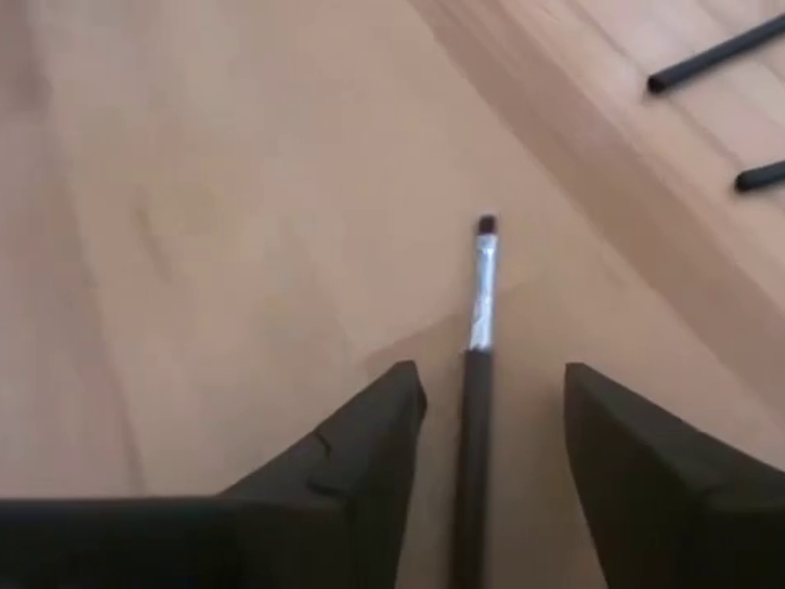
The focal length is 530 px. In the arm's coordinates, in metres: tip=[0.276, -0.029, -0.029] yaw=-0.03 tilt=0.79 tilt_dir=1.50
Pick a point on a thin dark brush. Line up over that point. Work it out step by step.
Thin dark brush: at (479, 311)
Where the gripper would land: (493, 388)
Offset right in the picture ≈ -0.004 m
Offset up in the picture ≈ 0.012 m
Picture right, in the arm's axes = (cos(yaw), sin(yaw)) = (cos(-0.03), sin(-0.03)) = (1.000, -0.030)
Picture up, in the arm's axes = (-sin(yaw), cos(yaw)) = (0.030, 1.000)
Move = offset right · picture right + offset up · picture up = -0.004 · (1.000, -0.030) + 0.012 · (0.030, 1.000) = (-0.004, 0.012) m
New position = tip + move = (0.276, -0.029) + (-0.004, 0.012) = (0.272, -0.017) m
Length of the move = √((-0.004)² + 0.012²) = 0.013 m
Lined up before the move (within 0.02 m)? 0.013 < 0.02, so yes
